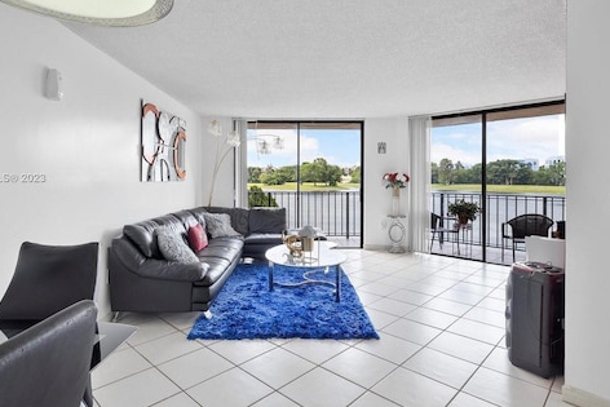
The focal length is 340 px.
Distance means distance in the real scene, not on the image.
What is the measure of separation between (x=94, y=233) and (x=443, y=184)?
5.57 meters

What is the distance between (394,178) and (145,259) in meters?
4.31

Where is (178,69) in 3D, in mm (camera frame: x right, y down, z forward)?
(-1306, -1395, 3364)

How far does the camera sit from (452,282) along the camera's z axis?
14.8 feet

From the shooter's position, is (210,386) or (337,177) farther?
(337,177)

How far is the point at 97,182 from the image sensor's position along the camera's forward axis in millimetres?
2922

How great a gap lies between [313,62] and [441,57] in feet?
3.87

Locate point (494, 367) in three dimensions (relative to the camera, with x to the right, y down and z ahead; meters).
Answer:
(1.35, 1.16, 2.57)

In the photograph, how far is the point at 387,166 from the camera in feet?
20.7

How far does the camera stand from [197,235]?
14.0 ft

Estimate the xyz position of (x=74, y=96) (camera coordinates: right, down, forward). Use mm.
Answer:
(-1832, -854, 2566)

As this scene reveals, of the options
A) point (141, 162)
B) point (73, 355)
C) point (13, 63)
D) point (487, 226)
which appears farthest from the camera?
point (487, 226)

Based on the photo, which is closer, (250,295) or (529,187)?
(250,295)

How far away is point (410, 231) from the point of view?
6252 millimetres

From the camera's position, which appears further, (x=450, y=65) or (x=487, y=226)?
(x=487, y=226)

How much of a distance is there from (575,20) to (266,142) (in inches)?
166

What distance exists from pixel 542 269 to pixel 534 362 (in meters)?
0.64

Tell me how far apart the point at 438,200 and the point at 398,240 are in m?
1.33

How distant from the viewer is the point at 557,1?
6.96ft

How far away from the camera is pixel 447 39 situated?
2.67 meters

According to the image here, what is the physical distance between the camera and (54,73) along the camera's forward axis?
222cm

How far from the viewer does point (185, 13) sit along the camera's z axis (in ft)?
7.16

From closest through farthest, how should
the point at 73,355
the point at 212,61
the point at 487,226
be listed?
the point at 73,355, the point at 212,61, the point at 487,226
